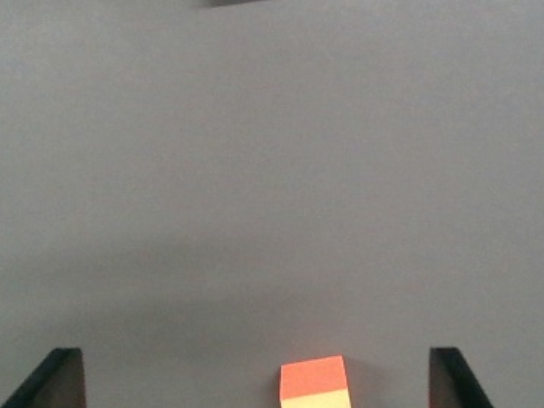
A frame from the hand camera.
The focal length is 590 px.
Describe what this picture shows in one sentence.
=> A small orange and yellow block sits on a plain grey surface between the two dark fingers of a gripper at the bottom of the view.
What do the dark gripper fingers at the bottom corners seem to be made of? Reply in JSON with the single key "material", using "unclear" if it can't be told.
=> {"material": "unclear"}
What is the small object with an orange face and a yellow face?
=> It looks like a small block or cube.
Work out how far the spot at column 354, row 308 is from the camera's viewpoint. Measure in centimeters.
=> 57
